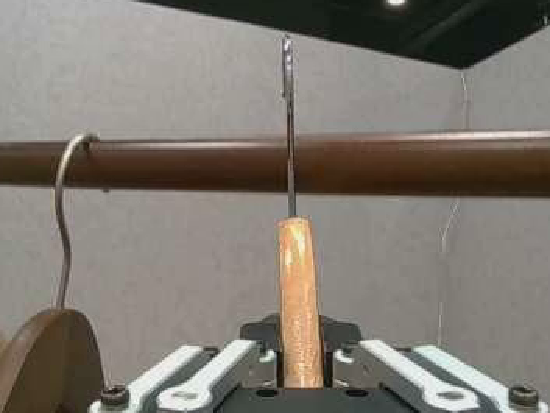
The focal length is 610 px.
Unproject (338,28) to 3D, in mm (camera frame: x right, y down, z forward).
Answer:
(583, -1627, 5560)

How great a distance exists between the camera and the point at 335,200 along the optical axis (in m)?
2.06

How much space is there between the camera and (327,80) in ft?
6.89

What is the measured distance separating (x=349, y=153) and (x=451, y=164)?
1.54 inches

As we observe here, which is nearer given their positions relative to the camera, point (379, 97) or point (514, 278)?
point (514, 278)

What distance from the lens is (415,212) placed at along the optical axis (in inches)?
83.88

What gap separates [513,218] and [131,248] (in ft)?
3.88

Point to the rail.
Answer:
(430,164)

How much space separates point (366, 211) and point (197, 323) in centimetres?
67.1

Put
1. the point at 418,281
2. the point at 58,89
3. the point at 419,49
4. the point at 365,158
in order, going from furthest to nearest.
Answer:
the point at 419,49, the point at 418,281, the point at 58,89, the point at 365,158

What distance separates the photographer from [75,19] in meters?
1.87

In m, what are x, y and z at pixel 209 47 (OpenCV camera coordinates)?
(-0.213, -0.518, 1.976)

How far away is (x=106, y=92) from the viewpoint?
187.6 centimetres

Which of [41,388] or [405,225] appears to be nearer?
[41,388]

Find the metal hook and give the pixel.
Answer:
[290, 120]

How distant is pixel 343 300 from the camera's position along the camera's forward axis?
2045 millimetres

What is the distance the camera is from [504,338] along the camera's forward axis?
1.87m

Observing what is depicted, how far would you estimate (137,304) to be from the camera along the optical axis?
1.86 m

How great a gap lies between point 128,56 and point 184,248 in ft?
2.05
